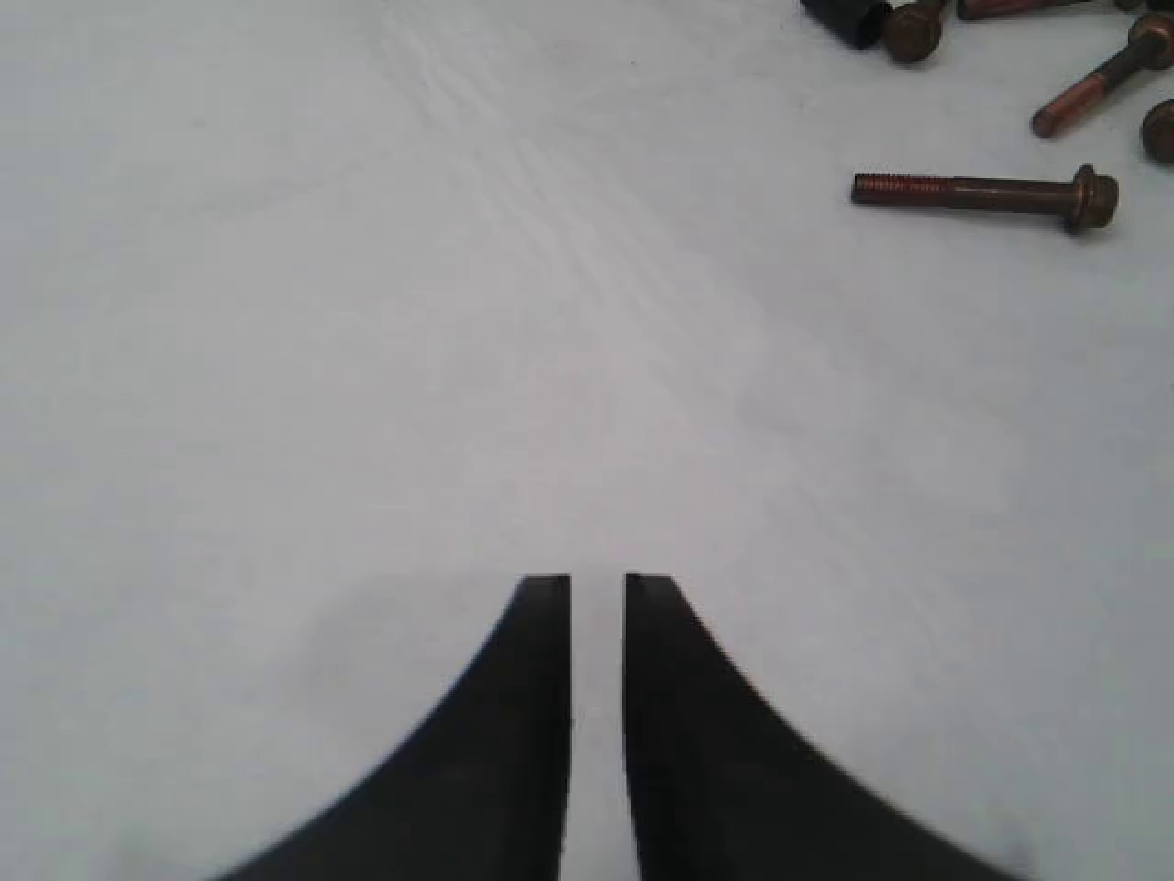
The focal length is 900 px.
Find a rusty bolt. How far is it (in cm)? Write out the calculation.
Location: (910, 37)
Endpoints: (883, 32), (941, 32)
Span in pixels = 941 − 883 = 58 px
Real span ≈ 1.9 cm
Depth = focal length × real span / span in pixels = 900 × 1.9 / 58 = 29.5 cm
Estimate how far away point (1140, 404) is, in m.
0.234
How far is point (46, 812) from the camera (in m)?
0.178
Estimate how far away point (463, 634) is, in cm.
19.9
